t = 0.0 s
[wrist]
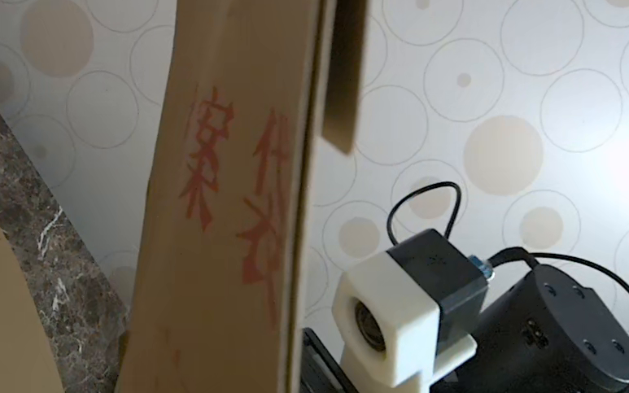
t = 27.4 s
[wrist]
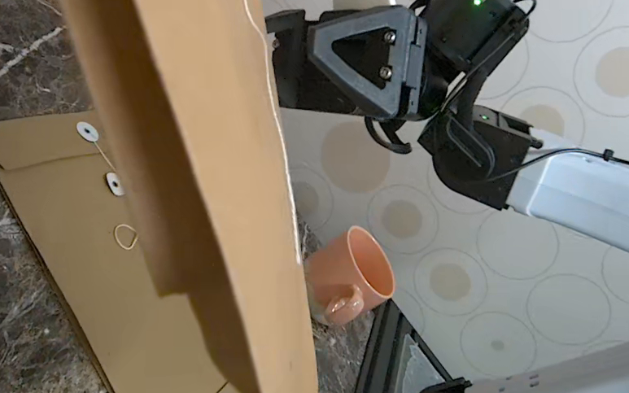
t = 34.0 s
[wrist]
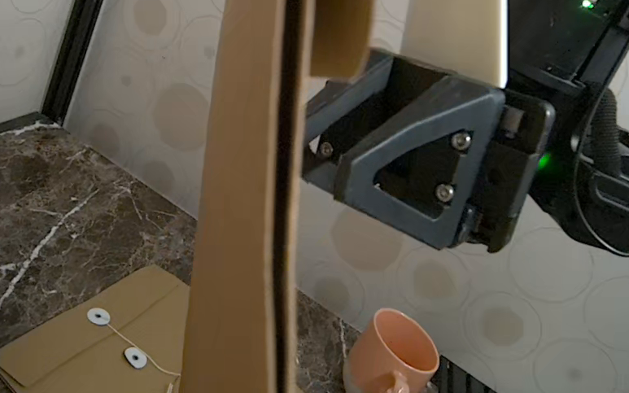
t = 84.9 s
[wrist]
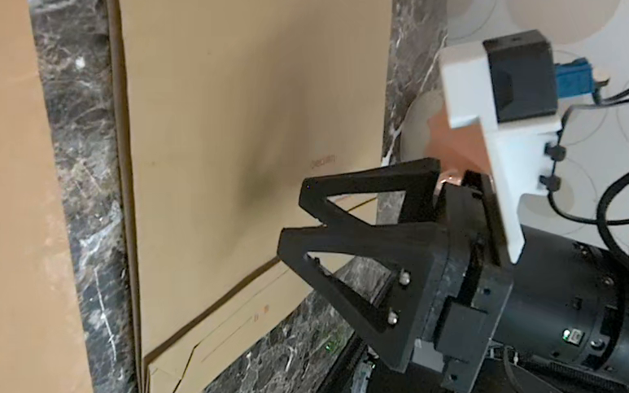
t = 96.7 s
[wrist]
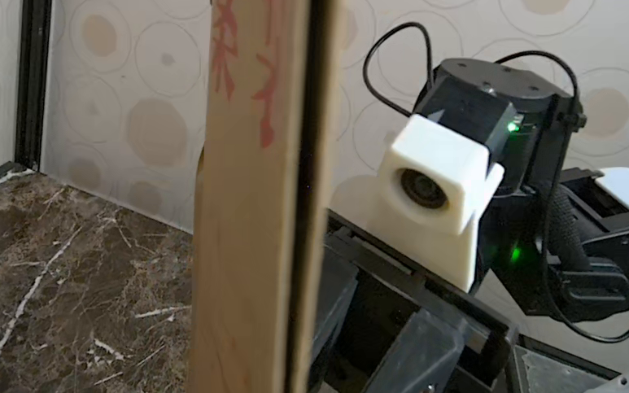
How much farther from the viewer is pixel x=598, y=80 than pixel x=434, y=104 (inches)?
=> Approx. 17.7 in.
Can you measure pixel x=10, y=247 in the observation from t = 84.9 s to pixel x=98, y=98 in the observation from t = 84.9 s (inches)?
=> Approx. 2.3 in.
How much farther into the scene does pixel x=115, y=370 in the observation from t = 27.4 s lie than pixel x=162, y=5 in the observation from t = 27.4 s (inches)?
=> Approx. 14.6 in.
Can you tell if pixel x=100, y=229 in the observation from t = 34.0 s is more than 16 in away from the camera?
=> Yes.
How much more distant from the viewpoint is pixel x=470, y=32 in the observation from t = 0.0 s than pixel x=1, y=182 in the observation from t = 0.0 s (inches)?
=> Approx. 4.3 in.
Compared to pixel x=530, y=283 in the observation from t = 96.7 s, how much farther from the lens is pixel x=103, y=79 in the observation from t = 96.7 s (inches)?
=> Approx. 18.8 in.
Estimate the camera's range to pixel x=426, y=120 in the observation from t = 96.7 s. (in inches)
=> Approx. 8.4 in.
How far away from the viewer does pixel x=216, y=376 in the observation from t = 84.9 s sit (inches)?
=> Approx. 12.0 in.
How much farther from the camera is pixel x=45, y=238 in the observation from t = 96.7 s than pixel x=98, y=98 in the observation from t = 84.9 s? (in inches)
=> 19.6 in.
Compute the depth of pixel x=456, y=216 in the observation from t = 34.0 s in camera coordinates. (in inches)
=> Approx. 9.4 in.
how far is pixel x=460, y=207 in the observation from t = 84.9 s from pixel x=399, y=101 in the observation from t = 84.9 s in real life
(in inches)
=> Approx. 8.3 in.
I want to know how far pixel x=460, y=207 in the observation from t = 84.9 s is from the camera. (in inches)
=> Approx. 11.0 in.
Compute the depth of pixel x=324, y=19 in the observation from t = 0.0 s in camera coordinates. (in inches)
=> Approx. 3.4 in.
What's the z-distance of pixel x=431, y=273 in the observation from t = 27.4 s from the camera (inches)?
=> Approx. 33.8 in.
